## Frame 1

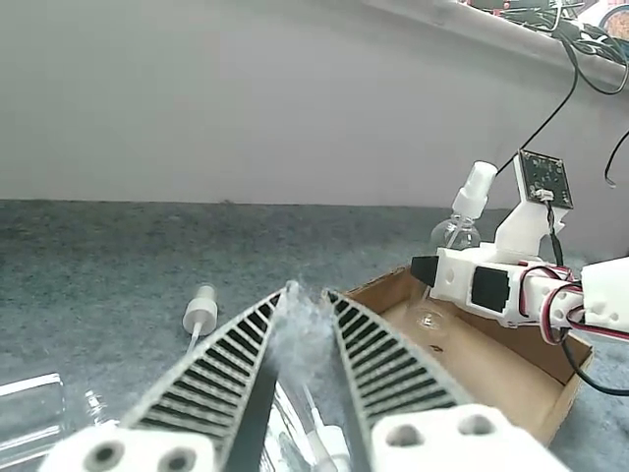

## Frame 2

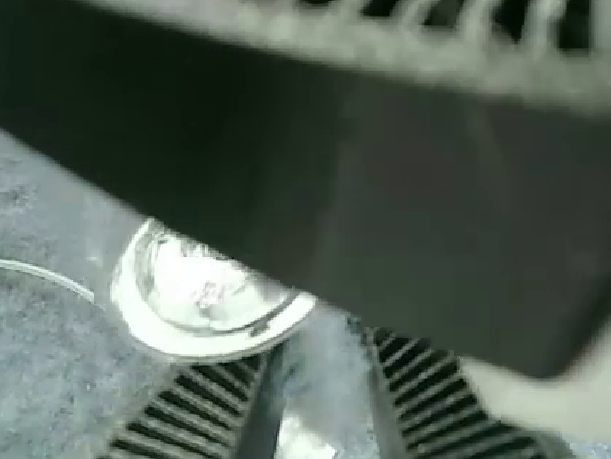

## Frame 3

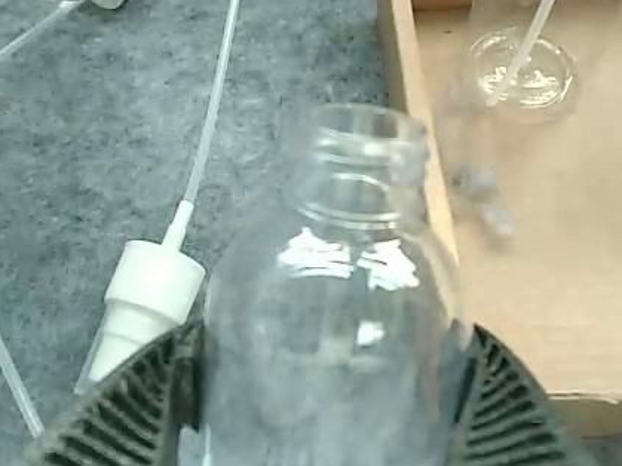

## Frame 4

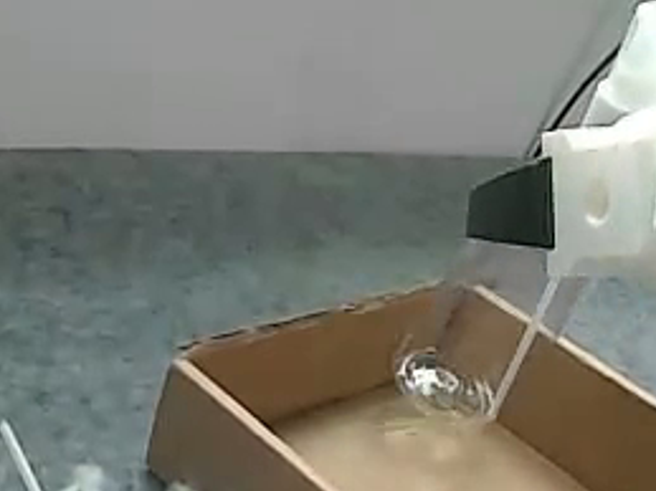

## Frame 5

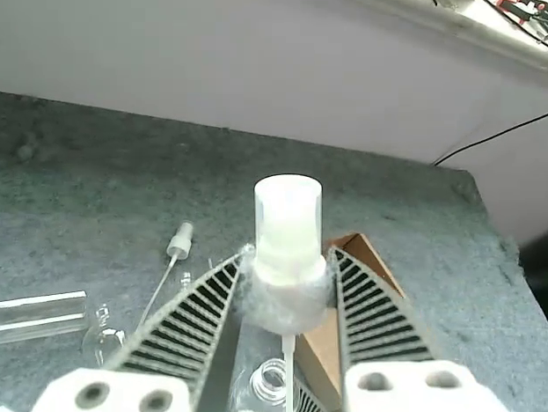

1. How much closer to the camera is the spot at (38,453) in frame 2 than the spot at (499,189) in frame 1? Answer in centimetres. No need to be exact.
53 cm
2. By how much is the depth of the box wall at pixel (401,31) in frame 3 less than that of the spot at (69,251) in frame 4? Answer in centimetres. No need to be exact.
27 cm
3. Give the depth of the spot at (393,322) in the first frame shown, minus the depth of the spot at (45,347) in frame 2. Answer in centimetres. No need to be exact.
17 cm
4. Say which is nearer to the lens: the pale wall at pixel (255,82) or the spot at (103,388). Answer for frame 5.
The spot at (103,388)
